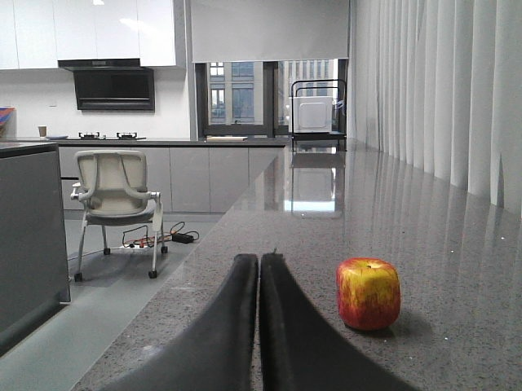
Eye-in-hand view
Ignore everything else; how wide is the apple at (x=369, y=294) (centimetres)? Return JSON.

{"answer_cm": 6.2}

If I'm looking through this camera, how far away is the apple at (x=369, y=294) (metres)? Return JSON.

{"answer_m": 0.395}

